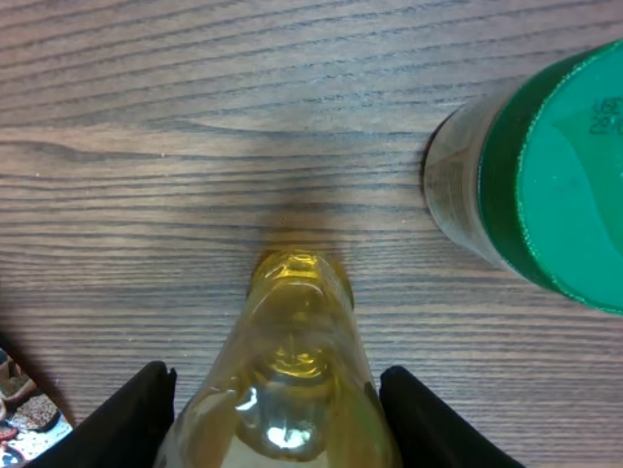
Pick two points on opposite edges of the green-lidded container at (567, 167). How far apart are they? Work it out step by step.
True size ≈ 5.5 cm
Edge pixels: (565, 60), (565, 294)
Size in pixels = 294 - 60 = 234 px
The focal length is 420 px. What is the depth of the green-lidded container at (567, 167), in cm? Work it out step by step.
Depth = focal length × true size / size in pixels = 420 × 5.5 / 234 = 9.9 cm
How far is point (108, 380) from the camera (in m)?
0.199
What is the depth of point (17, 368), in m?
0.188
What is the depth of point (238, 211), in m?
0.185
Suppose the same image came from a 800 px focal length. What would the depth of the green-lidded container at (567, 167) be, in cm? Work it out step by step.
Depth = focal length × true size / size in pixels = 800 × 5.5 / 234 = 18.8 cm
